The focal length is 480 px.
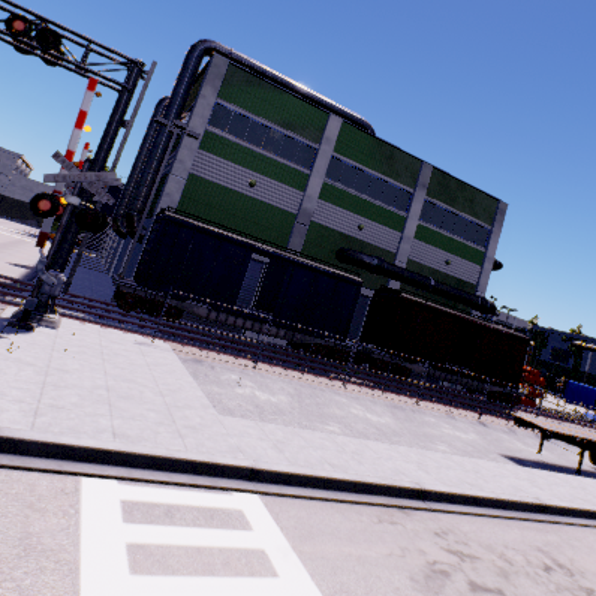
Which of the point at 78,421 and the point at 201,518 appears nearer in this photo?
the point at 201,518

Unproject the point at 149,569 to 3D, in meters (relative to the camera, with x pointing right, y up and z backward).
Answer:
(-1.67, -3.03, -6.17)

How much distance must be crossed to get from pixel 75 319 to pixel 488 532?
47.5 ft

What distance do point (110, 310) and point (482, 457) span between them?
646 inches

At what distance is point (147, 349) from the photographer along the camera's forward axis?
1677cm

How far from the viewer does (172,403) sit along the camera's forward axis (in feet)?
38.5

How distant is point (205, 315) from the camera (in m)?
23.5

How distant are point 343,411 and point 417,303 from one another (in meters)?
11.6

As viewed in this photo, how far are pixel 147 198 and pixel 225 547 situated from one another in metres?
23.2

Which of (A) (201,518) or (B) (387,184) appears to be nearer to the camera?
(A) (201,518)

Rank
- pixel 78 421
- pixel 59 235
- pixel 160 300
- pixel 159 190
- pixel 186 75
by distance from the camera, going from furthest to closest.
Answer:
pixel 159 190 > pixel 186 75 > pixel 160 300 > pixel 59 235 > pixel 78 421

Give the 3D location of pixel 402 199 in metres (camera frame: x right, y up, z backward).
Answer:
(7.47, 7.11, -33.01)

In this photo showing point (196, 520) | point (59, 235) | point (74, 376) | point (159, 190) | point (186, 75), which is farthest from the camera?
point (159, 190)

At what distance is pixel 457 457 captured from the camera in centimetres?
1490

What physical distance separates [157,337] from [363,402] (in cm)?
860

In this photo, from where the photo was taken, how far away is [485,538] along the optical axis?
10.1m

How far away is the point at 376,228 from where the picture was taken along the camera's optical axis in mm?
32348

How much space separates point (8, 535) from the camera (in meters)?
6.05

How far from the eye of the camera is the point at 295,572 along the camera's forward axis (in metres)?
6.97

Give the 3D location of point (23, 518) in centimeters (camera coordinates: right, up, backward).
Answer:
(-323, -254, -642)

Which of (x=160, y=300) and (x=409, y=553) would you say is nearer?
(x=409, y=553)

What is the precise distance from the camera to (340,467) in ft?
35.4

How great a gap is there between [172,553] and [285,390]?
1170 cm
